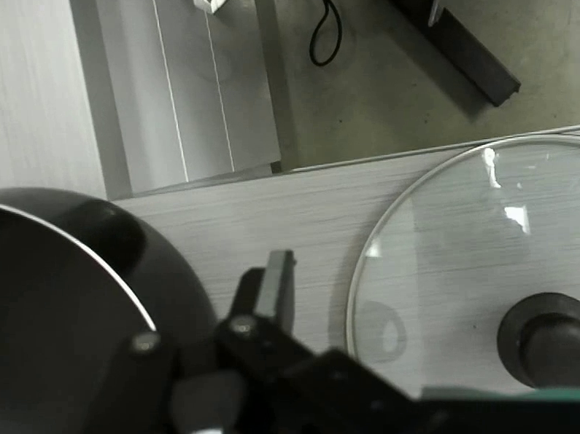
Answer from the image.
In camera coordinates, the surface at x=271, y=282 has a depth of 5.4 inches.
Comparing the surface at x=462, y=379 and the surface at x=97, y=245, the more distant object is the surface at x=462, y=379.
The vector from the surface at x=406, y=130 to the surface at x=462, y=379 has a length of 39.4 inches.
The surface at x=373, y=181 sits 14.3 inches from the camera.
Weighing the surface at x=406, y=130 against the surface at x=111, y=282 for camera distance, the nearer is the surface at x=111, y=282.
